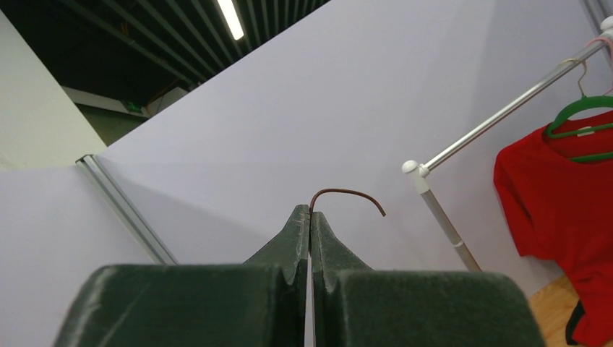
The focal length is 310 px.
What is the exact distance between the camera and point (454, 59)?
766 mm

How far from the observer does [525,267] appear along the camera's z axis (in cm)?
83.4

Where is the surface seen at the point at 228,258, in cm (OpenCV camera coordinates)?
(-20.5, 19.9, 76.1)

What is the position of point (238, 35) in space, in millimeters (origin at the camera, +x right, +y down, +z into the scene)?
(-787, -1523, 3338)

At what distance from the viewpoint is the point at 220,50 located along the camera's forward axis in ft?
11.299

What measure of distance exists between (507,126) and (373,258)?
480 millimetres

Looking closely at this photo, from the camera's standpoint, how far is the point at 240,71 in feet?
2.380

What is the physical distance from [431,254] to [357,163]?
31.1 centimetres

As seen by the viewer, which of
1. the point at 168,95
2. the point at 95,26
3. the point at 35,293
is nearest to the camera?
the point at 35,293

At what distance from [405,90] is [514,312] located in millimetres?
793

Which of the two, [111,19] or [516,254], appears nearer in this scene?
[516,254]

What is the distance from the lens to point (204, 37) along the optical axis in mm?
3125

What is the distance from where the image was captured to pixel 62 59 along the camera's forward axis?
229.9cm

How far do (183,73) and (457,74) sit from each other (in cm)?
338.0

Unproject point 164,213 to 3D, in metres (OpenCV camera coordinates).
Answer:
(-0.350, 0.087, 0.736)

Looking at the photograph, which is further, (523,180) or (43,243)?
(523,180)

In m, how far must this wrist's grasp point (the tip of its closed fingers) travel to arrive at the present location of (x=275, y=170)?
0.611

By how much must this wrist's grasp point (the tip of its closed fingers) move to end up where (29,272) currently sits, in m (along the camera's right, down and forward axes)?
(-0.422, 0.125, 0.312)

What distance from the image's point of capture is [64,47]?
7.341 feet

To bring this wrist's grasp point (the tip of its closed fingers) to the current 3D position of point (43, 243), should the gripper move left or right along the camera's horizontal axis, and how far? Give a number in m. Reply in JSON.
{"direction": "left", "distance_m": 0.438}

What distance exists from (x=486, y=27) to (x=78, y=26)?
262.8 centimetres

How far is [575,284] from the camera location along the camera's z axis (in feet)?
2.497

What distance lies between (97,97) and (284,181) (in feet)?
9.420

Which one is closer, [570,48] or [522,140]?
[522,140]

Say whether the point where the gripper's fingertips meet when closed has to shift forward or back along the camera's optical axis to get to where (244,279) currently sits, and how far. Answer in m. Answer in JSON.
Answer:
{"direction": "back", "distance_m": 0.116}

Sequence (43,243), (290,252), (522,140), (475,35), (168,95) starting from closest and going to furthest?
(290,252) < (43,243) < (522,140) < (475,35) < (168,95)

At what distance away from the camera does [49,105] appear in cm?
115.2
